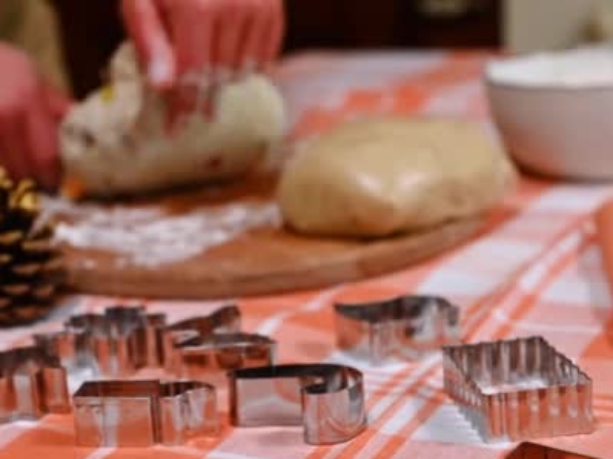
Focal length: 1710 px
[request] What's the depth to the dough on cutting board @ (x=394, y=175)?
[reply] 843 mm
[request] How far off is the wooden cutting board @ (x=251, y=254) from whoever took this picture?
[reply] 842 mm
[request] Compute the depth of the rectangular cookie cutter @ (x=518, y=389) in camera coordinates.
[reply] 674 mm
[request] I'd like the distance from the camera to the pine cone.
[reply] 787 mm
